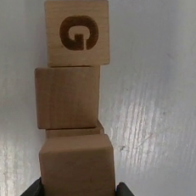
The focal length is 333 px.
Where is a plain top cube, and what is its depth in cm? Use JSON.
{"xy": [76, 173], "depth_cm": 14.1}
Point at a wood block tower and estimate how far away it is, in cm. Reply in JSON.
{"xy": [69, 97], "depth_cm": 16.3}
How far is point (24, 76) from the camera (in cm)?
20.0
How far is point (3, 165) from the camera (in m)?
0.213
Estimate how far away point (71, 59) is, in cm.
15.8
